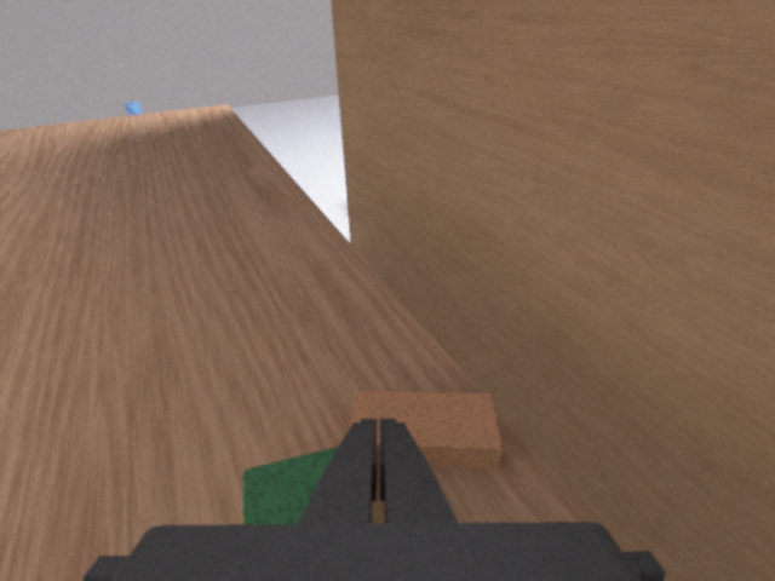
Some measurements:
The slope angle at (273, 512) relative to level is 0 degrees.
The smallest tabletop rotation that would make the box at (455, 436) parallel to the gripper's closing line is 3 degrees.
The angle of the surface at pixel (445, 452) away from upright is 3 degrees.
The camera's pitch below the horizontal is 35 degrees.
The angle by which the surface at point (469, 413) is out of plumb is 90 degrees.
